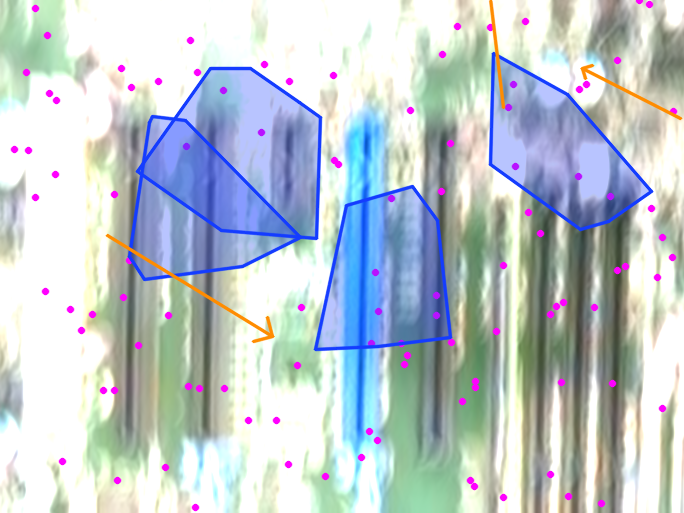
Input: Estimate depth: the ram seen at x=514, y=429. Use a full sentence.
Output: The depth of the ram seen at x=514, y=429 is 0.259m.
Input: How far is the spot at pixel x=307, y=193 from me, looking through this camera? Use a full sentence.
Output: The spot at pixel x=307, y=193 lies at roughly 0.269m from the camera.
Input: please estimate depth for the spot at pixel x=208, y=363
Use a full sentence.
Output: Looking through the camera, the spot at pixel x=208, y=363 is about 0.263m away.
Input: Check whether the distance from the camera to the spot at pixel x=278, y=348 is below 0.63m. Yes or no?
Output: yes
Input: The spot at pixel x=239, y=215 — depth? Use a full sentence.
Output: From where the picture was taken, the spot at pixel x=239, y=215 is about 0.273m away.
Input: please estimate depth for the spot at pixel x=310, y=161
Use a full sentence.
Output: Measured from the camera, the spot at pixel x=310, y=161 is 0.272m away.
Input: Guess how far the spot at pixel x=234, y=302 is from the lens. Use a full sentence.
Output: The spot at pixel x=234, y=302 is at a depth of 0.272m.
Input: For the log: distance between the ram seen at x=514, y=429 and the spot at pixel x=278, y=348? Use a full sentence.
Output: The distance from the ram seen at x=514, y=429 to the spot at pixel x=278, y=348 is 0.069m.
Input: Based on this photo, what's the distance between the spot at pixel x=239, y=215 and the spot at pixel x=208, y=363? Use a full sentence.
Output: The direct distance between the spot at pixel x=239, y=215 and the spot at pixel x=208, y=363 works out to 0.042m.
